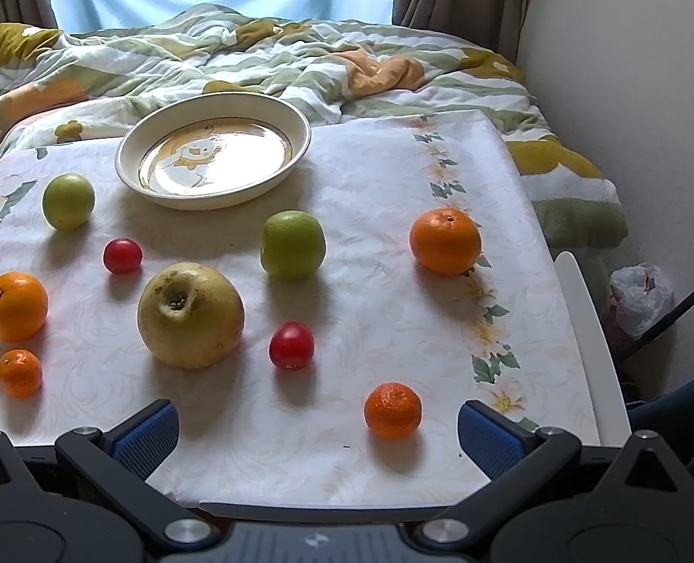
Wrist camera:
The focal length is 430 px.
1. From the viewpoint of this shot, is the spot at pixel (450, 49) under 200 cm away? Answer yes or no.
Yes.
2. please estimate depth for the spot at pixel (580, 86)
Approx. 94.5 cm.
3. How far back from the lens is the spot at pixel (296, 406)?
Approx. 27.3 cm.
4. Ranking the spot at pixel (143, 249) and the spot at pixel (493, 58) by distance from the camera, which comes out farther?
The spot at pixel (493, 58).
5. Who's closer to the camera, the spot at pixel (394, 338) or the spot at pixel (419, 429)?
The spot at pixel (419, 429).
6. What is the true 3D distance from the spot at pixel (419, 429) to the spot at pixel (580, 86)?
Approx. 107.0 cm.
